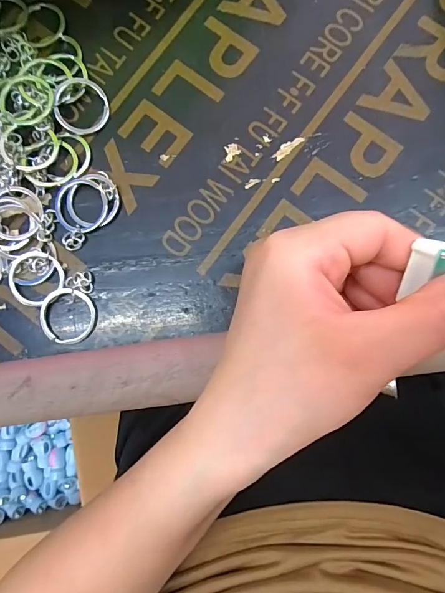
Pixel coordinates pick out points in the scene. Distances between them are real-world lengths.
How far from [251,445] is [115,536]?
0.093 metres

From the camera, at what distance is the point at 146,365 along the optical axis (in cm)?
18.9

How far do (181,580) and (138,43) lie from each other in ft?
1.086

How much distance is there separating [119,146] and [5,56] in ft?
0.285

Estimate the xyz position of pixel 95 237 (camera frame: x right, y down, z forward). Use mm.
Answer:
(-71, -33, 207)

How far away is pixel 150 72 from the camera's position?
0.214m

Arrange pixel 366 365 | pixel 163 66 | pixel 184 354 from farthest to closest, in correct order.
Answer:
pixel 163 66, pixel 184 354, pixel 366 365

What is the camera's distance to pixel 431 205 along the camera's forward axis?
0.663ft

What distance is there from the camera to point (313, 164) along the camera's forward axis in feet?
0.679

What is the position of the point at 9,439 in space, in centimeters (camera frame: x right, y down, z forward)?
(-45.0, 30.2, 78.7)

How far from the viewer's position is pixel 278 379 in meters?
0.126

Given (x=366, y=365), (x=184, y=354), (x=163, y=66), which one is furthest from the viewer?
(x=163, y=66)

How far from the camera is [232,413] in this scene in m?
0.136

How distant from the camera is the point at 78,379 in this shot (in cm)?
19.0

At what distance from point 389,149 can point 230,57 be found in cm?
10.4

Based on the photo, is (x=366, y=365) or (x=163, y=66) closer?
(x=366, y=365)

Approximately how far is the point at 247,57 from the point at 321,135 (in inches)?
2.45

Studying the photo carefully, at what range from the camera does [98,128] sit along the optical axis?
212mm

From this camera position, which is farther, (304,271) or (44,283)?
(44,283)

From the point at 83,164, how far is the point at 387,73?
179mm

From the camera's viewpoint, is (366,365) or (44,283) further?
(44,283)

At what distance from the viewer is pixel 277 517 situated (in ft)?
0.747

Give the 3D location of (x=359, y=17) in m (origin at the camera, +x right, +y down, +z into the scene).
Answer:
(0.078, -0.160, 0.213)
